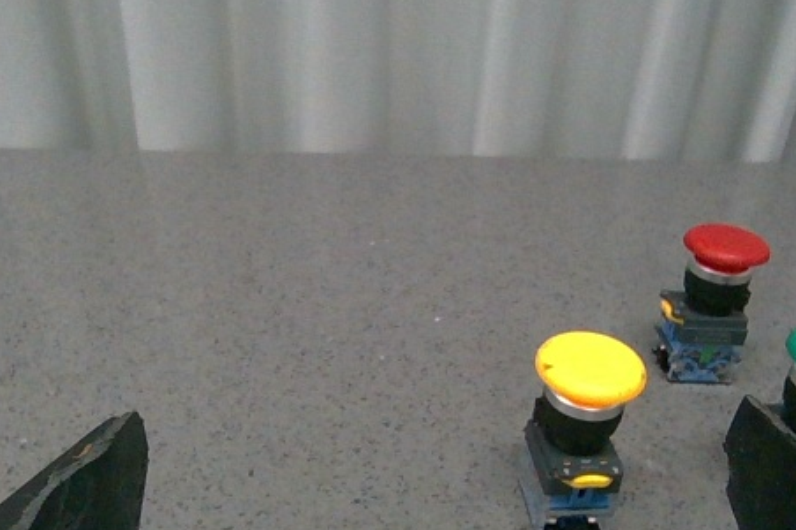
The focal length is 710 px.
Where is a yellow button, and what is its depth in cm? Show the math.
Pixel: (590, 368)
Edge pixels: (538, 369), (645, 369)
Apparent size = 645 - 538 = 107 px
Actual size ≈ 3.8 cm
Distance from the camera = focal length × actual size / apparent size = 710 × 3.8 / 107 = 25.2 cm
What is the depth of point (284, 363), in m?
0.371
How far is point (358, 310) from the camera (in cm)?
41.7
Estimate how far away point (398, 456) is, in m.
0.312
